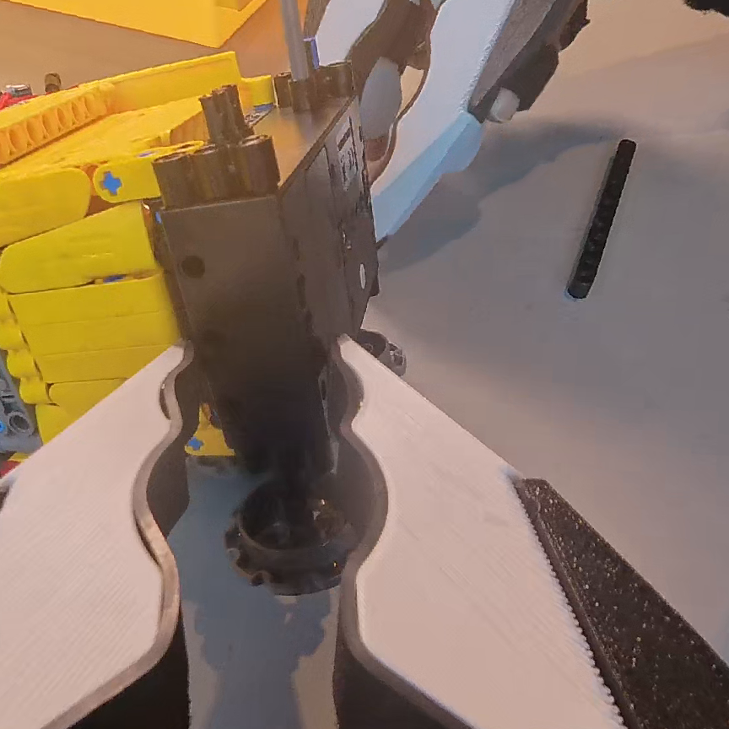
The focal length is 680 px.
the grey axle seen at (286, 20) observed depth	0.183 m
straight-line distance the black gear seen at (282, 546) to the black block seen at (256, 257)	0.066 m
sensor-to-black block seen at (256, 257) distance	0.127 m
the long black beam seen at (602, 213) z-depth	0.310 m
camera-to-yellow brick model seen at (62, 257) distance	0.138 m
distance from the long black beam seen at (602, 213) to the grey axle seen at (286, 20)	0.176 m
